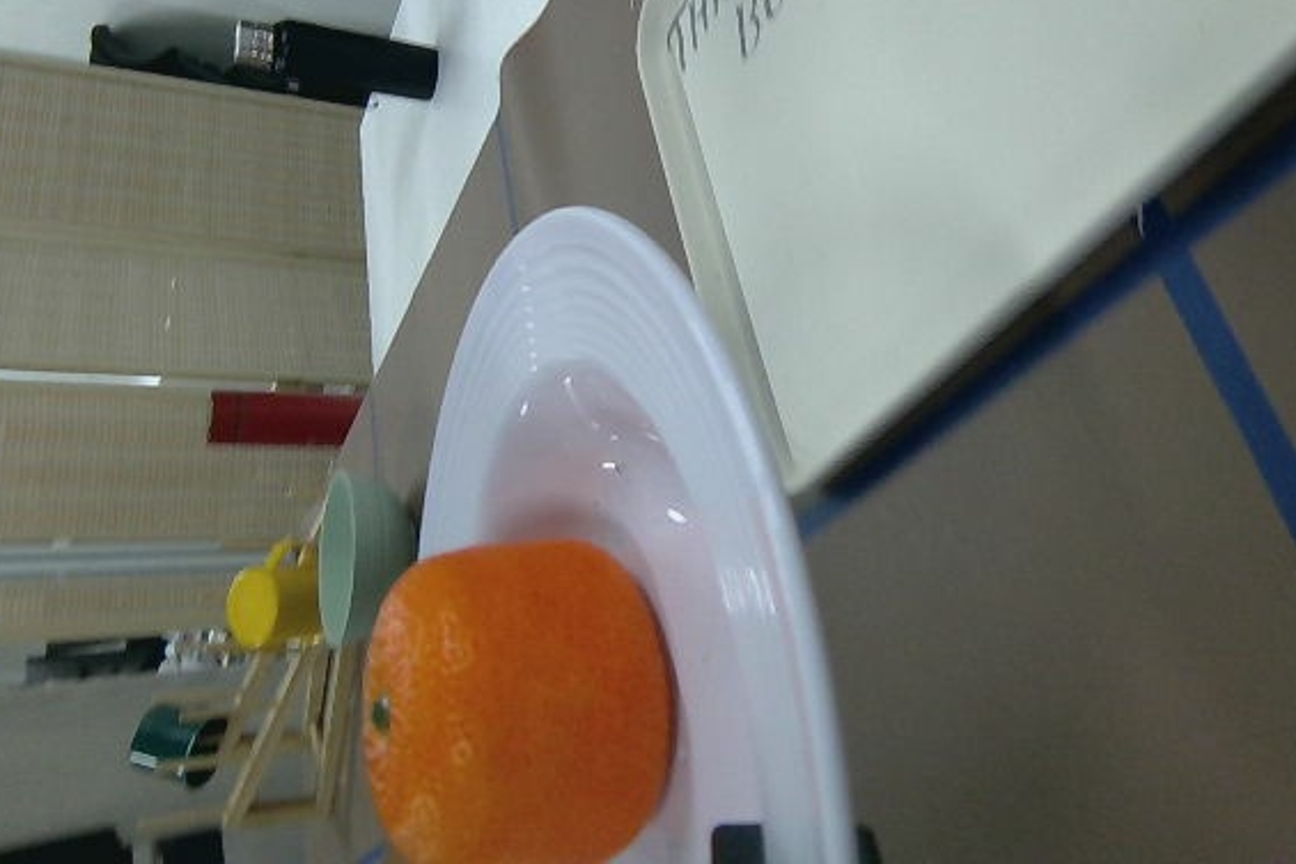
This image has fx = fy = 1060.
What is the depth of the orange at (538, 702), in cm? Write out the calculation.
Actual size ≈ 5.9 cm
Opposite edges: (365, 702), (673, 702)
Size in the image = 673 - 365 = 308 px
Distance = focal length × actual size / size in the image = 1060 × 5.9 / 308 = 20.3 cm
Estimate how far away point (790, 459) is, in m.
0.40
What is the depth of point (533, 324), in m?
0.22
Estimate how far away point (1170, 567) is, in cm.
26.2
